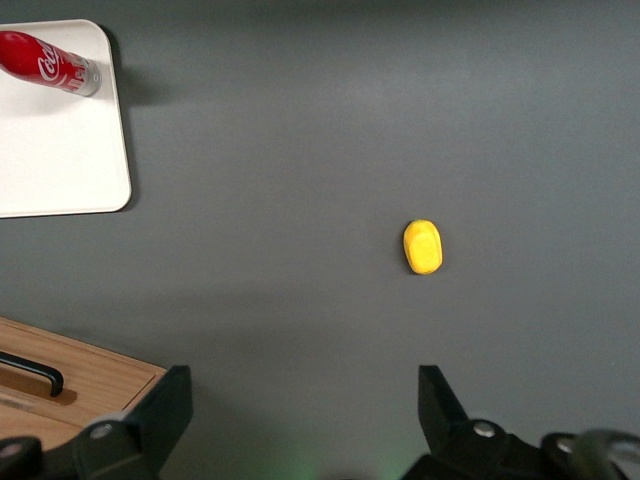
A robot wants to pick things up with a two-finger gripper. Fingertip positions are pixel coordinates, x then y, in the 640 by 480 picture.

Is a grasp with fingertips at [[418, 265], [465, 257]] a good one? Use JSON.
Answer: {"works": false, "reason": "finger_hits_object"}

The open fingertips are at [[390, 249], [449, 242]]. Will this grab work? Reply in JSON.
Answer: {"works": true}

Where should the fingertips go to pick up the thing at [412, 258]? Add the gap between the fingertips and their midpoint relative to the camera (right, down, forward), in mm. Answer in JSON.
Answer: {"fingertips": [[397, 249], [443, 242]], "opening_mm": 70, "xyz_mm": [143, 8, 575]}

